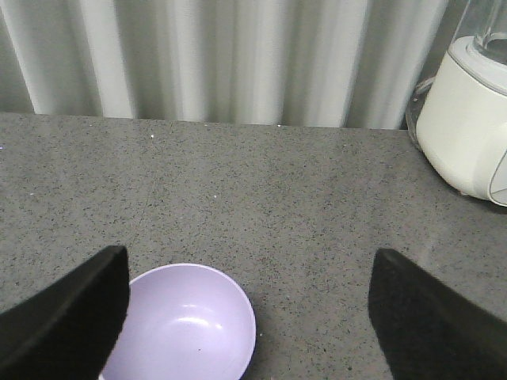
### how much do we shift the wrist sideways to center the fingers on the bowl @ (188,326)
2.4 in to the left

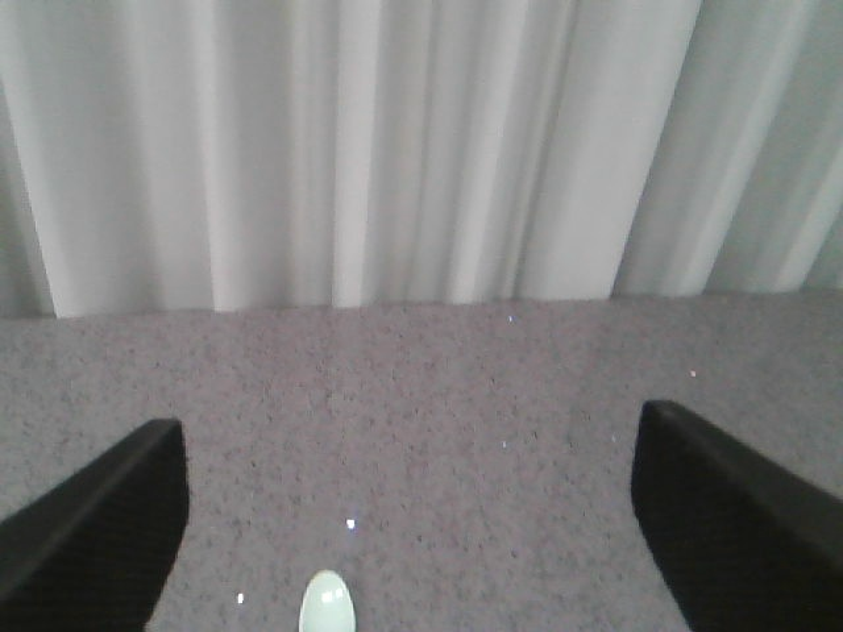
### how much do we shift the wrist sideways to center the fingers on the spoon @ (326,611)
1.7 in to the left

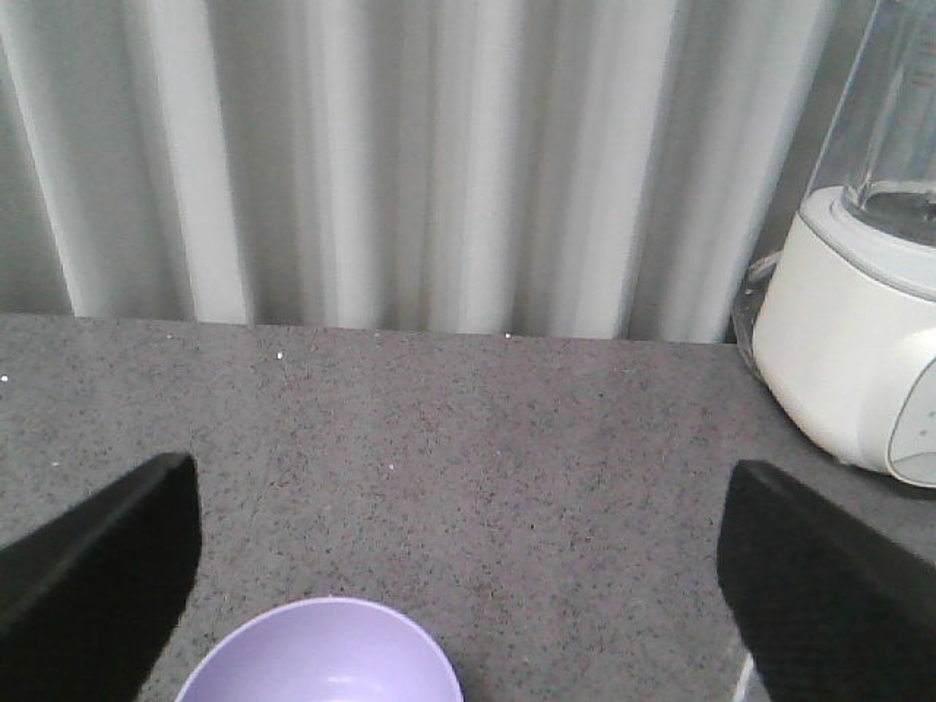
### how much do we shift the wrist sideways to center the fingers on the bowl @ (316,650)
3.0 in to the left

